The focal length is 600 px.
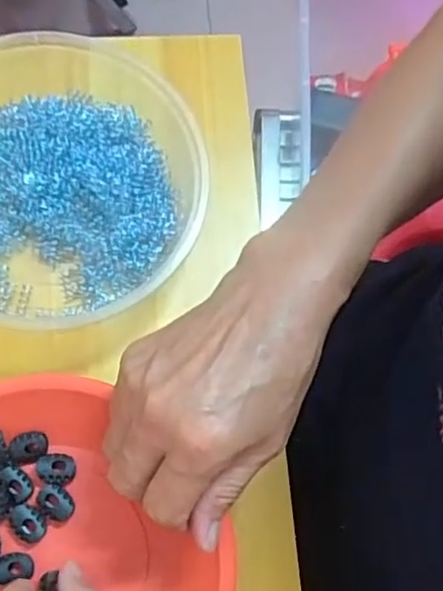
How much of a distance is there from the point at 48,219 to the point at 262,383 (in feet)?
0.630

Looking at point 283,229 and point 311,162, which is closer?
point 283,229

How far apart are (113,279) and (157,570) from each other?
0.571 feet

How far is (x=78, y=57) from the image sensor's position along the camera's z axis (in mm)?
394

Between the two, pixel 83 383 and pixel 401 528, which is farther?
pixel 401 528

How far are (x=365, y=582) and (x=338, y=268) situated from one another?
0.235 meters

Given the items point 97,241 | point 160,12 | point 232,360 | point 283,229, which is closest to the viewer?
point 232,360

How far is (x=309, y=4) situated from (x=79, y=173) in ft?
1.537

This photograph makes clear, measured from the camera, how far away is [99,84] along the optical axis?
0.403 metres

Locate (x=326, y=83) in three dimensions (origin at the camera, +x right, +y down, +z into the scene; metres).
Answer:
(0.126, -0.259, 0.835)

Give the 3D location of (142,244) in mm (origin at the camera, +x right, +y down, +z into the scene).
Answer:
(-50, -29, 377)

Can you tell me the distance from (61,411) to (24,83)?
21.7cm

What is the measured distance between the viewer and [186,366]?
26.7cm

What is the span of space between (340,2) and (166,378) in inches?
24.42

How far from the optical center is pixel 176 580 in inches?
12.01

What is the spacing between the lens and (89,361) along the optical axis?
359 mm

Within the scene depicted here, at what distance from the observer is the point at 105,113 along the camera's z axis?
401 millimetres

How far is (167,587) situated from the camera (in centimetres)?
30.4

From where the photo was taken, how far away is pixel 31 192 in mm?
381

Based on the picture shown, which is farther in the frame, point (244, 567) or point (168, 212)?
point (168, 212)

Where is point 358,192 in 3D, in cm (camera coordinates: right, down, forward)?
(6.6, -4.8, 32.0)

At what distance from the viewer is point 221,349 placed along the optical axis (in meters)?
0.267

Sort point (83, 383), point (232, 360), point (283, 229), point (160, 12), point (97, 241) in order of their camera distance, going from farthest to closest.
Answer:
point (160, 12) → point (97, 241) → point (83, 383) → point (283, 229) → point (232, 360)
